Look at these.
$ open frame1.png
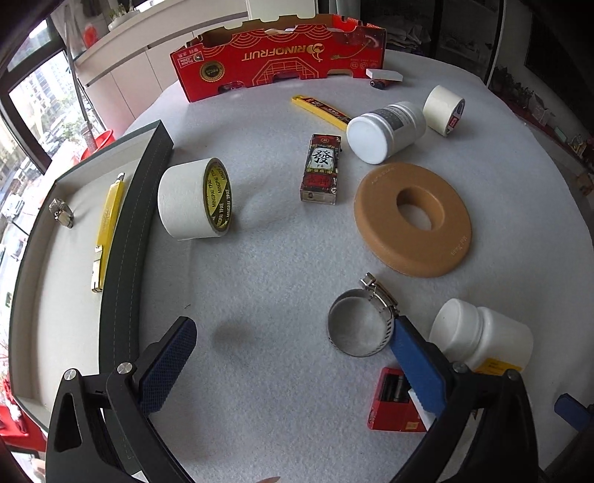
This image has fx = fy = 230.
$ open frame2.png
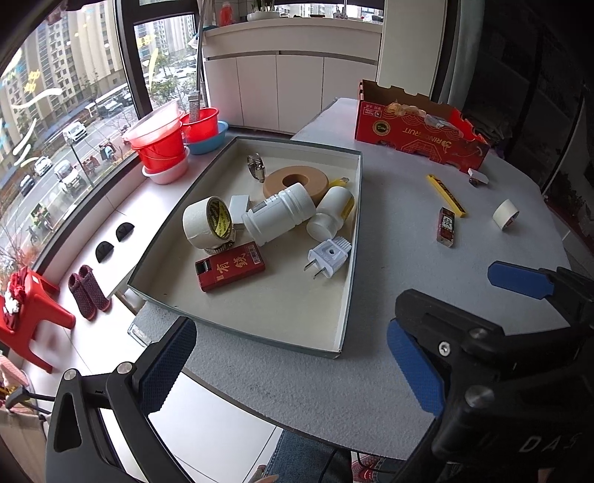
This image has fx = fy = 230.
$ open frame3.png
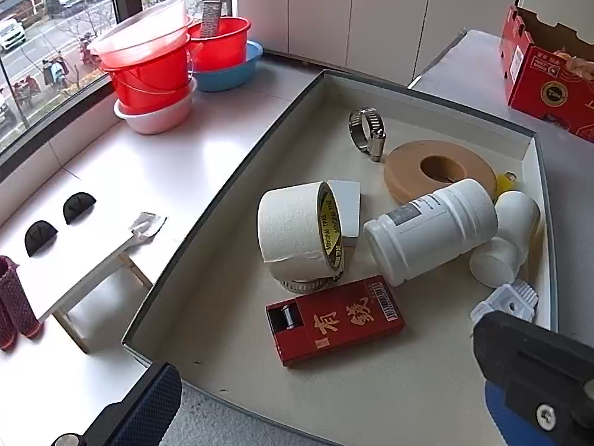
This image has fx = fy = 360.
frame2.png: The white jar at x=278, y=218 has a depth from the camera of 21.8cm.
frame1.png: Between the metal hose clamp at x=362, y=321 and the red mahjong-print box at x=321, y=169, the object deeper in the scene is the red mahjong-print box.
